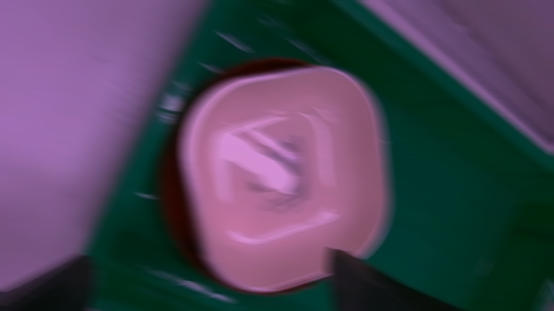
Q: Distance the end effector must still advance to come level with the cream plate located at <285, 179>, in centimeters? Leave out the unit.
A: 12.3
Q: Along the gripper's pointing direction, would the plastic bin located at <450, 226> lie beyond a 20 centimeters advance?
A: no
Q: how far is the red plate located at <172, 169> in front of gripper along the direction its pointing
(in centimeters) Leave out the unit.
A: 10.7
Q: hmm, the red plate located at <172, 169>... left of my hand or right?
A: left
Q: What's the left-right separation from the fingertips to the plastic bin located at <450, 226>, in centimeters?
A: 21.3 right
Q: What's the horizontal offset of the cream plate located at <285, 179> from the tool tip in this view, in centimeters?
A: 4.9 right
